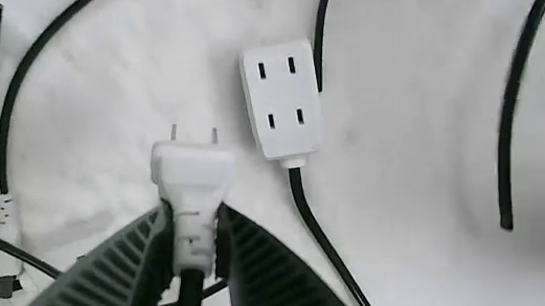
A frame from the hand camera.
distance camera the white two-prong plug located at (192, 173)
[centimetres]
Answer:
Approx. 12.7 cm.
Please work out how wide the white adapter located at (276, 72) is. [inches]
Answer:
Approx. 1.2 in.
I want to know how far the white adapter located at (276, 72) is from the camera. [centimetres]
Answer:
Approx. 20.8 cm.
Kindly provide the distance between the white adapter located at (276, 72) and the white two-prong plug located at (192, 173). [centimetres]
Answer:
Approx. 9.5 cm.
